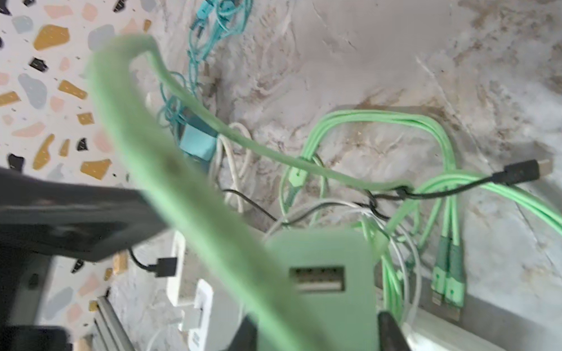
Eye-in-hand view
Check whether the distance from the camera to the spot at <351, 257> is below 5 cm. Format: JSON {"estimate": false}
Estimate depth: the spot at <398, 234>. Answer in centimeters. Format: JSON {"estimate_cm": 26.3}
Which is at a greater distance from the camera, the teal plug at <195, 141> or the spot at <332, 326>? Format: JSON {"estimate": "teal plug at <195, 141>"}
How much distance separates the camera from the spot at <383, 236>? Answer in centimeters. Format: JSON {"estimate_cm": 27.1}
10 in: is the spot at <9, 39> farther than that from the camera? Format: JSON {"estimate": true}
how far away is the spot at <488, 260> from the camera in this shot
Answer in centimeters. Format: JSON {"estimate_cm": 21.4}
